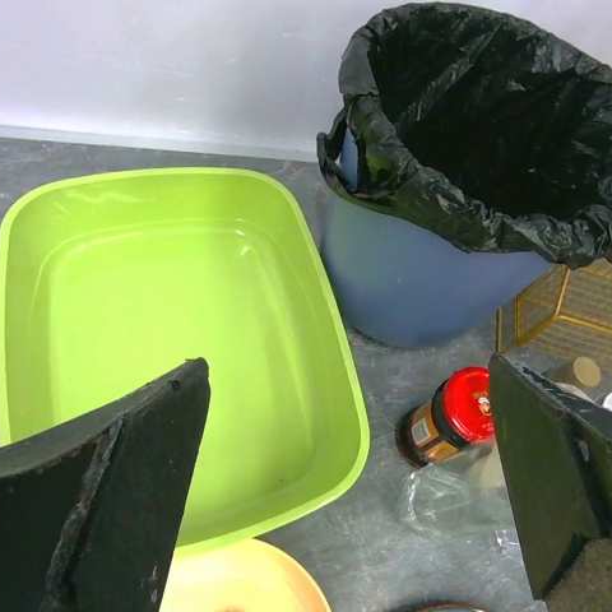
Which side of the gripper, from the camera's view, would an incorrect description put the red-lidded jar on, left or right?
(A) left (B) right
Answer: (A) left
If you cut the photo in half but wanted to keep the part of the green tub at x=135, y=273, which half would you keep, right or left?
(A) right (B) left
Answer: (B) left
